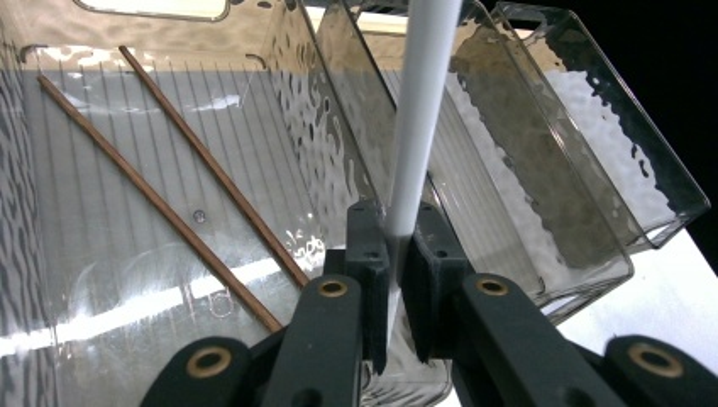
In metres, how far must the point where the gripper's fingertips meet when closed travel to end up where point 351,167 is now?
0.097

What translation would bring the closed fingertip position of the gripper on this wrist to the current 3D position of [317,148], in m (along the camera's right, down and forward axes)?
(-0.036, -0.043, 0.124)

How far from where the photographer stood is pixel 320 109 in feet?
0.737

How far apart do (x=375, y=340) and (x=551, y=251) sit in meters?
0.285

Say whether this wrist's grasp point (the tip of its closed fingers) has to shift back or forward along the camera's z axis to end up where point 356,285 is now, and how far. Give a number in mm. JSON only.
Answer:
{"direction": "back", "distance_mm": 42}

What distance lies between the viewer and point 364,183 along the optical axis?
0.198 m

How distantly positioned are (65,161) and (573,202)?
34.4 cm

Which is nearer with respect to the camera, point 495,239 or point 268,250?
point 268,250

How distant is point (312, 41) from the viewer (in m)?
0.220

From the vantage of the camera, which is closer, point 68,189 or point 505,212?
point 68,189

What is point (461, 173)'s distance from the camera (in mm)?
337

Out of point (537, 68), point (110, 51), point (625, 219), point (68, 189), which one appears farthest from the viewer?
point (537, 68)

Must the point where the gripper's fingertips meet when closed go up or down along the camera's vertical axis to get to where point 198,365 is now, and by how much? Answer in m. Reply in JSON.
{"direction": "down", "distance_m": 0.017}

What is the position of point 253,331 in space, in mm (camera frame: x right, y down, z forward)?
(-60, 72, 206)

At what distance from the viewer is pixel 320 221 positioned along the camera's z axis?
249 mm

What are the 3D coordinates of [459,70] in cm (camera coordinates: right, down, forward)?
(10.1, -13.4, 36.7)

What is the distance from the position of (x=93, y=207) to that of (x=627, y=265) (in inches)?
13.66

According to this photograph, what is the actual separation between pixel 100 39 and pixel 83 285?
0.520 feet

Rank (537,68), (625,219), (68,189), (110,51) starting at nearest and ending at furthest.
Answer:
(68,189)
(110,51)
(625,219)
(537,68)

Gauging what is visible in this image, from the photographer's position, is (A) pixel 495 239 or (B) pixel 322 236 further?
(A) pixel 495 239

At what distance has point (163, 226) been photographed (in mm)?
208

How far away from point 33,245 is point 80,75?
0.379ft

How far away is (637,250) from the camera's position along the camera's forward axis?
299 mm

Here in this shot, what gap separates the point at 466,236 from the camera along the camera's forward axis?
0.308m

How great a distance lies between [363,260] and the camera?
0.078m

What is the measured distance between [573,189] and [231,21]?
0.285m

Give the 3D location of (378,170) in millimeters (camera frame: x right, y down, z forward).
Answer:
(13, -23, 247)
